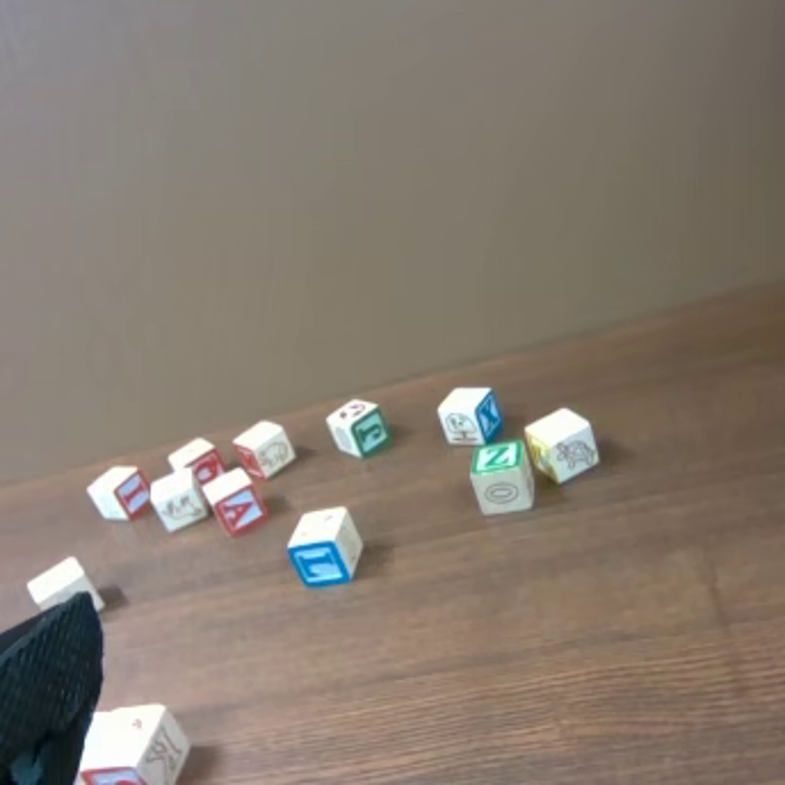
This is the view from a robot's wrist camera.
Prompt: Distance from the end of the fingers to the blue-lettered cube, please. (Unit: millimeters) No need to be exact.
Response: ~337mm.

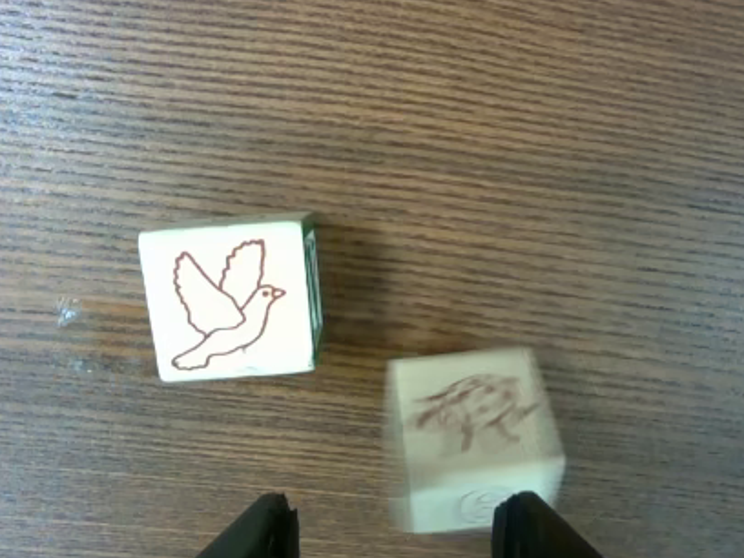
Prompt: Distance from the end of the fingers to the bird drawing at (228, 301), please. (Unit: millimeters) No need to be exact.
Response: ~52mm.

